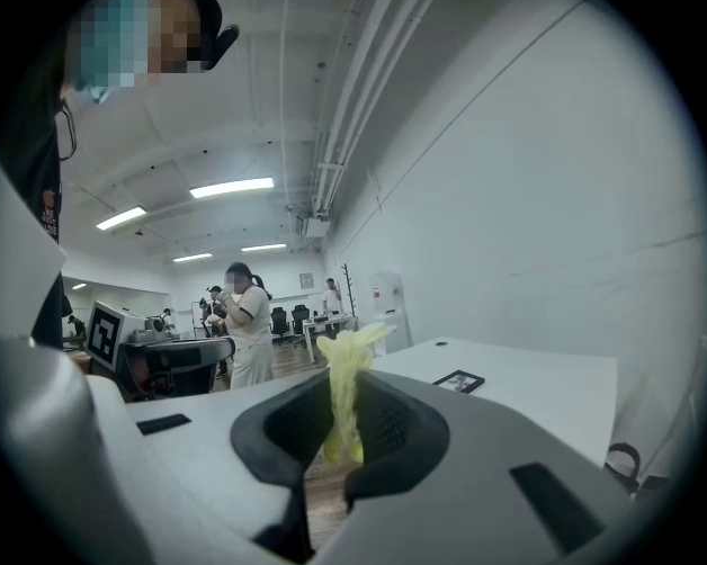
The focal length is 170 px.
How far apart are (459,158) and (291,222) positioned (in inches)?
147.95

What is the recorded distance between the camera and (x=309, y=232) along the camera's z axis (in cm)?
399.0

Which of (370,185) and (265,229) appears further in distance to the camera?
(265,229)

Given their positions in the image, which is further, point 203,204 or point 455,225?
point 203,204

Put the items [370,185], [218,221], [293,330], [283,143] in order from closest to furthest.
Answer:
[283,143], [370,185], [218,221], [293,330]

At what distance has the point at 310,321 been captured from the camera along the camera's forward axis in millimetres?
3312

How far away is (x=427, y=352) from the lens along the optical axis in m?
0.791

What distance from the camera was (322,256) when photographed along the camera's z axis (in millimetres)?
5523

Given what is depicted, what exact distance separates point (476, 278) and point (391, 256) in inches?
42.72

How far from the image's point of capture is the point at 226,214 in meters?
3.315

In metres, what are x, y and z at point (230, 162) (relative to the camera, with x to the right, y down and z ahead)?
(-2.098, -2.070, 2.157)

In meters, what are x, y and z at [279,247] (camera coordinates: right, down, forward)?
(-2.199, -1.064, 4.774)

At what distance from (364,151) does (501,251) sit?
2.324 meters

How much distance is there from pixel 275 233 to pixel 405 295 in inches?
178.69

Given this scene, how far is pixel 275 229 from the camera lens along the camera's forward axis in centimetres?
457.5

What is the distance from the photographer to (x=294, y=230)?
4.523 meters

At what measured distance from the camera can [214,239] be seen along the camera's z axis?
410.0 centimetres

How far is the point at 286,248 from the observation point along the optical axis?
519.1cm

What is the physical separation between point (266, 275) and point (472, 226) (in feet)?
17.648

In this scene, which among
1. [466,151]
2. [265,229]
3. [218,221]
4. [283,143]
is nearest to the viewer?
[466,151]

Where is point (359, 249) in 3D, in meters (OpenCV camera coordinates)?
(0.106, -0.566, 2.863)

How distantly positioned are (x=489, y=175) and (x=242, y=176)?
12.011ft

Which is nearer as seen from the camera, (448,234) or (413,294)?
(448,234)
